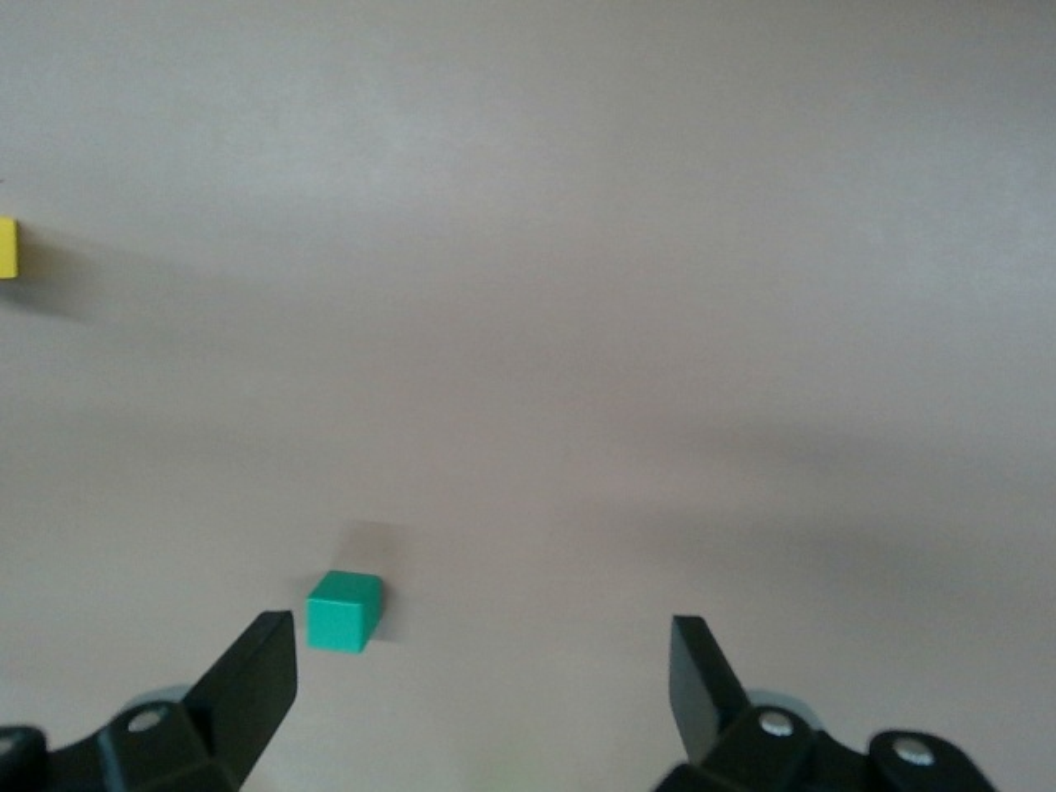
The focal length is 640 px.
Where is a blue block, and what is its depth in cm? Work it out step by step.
Location: (347, 598)
Opposite edges: (338, 651), (348, 572)
Size in pixels = √((348 − 338)² + (651 − 572)²) = 80 px
Real size ≈ 6.7 cm
Depth = focal length × real size ÷ size in pixels = 640 × 6.7 ÷ 80 = 53.6 cm
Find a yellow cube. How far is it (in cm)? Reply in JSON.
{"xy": [9, 230], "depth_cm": 52.7}
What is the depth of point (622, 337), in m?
0.52
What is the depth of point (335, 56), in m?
0.48
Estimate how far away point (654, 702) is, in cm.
58.6
